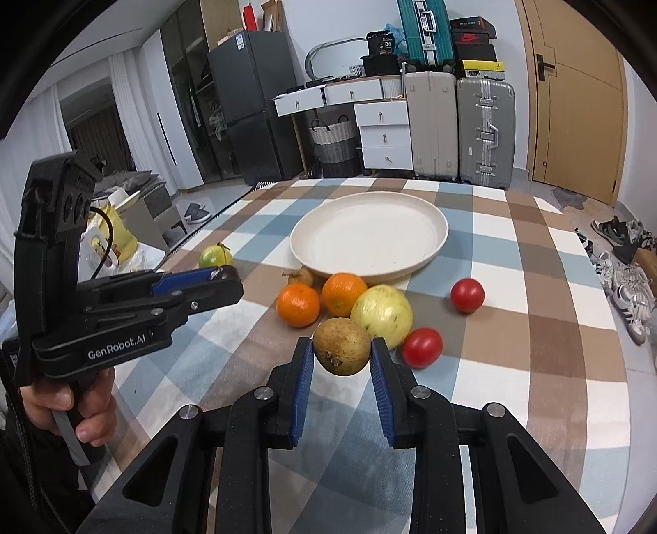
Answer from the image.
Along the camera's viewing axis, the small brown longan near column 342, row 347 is 119 mm out.
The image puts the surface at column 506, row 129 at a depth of 1142 mm.
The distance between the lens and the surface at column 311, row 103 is 1595 mm.
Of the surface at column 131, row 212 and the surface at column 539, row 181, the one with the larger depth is the surface at column 539, row 181.
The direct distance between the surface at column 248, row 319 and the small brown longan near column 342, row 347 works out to 217 mm.
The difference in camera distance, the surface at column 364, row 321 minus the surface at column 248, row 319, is -93 mm.
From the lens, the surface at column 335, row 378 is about 224 mm away.
